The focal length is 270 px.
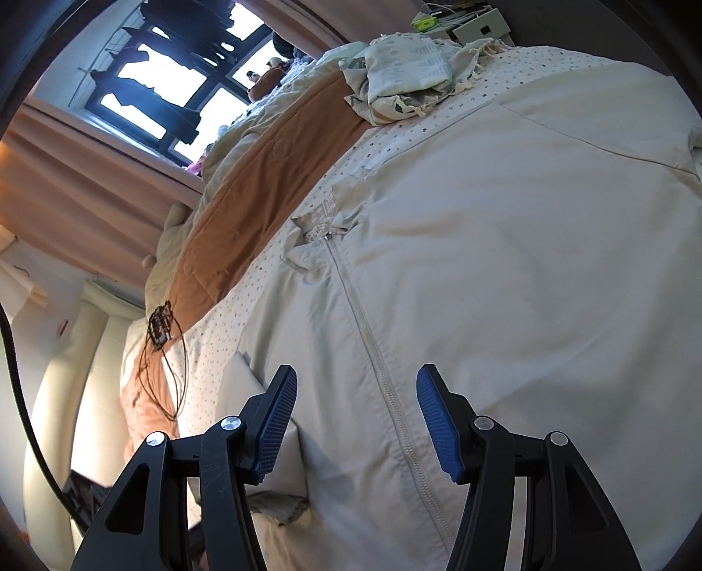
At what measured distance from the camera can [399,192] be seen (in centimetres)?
32.6

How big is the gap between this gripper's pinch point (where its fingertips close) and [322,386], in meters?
0.16

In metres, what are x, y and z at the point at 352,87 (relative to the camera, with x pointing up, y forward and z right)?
(0.503, 0.489, -0.005)

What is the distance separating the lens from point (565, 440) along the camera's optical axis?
58 mm

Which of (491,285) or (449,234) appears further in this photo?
(449,234)

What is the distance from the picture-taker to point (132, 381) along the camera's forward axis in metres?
0.74

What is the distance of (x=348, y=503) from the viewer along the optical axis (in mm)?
190

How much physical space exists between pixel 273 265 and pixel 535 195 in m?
0.45

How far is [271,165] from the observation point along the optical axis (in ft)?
1.87

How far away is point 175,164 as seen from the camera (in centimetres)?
100.7

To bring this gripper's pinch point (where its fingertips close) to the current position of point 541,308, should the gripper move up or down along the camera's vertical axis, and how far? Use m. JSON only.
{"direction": "up", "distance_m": 0.032}

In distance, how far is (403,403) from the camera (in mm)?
205

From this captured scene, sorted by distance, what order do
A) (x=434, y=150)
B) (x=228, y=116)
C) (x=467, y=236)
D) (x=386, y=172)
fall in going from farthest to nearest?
(x=228, y=116)
(x=386, y=172)
(x=434, y=150)
(x=467, y=236)

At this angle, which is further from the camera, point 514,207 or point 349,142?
point 349,142

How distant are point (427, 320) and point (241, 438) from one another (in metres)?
0.18

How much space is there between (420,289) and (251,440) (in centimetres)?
20.2

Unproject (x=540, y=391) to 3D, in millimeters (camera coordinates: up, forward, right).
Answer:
(-57, 135, 117)

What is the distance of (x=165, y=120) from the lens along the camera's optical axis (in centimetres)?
107.3

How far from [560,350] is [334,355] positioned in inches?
8.48

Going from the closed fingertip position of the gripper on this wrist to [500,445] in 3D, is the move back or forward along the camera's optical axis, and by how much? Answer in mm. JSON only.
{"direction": "back", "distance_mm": 67}

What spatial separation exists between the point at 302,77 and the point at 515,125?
658 mm

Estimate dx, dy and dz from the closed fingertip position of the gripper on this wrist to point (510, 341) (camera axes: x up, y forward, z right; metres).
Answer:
(0.009, 0.036, 0.107)

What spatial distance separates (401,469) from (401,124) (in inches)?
19.97

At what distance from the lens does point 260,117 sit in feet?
2.09

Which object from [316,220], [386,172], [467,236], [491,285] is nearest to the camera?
[491,285]

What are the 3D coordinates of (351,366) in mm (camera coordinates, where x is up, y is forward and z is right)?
(-64, 262, -4)

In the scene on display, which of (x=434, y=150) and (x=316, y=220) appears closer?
(x=434, y=150)
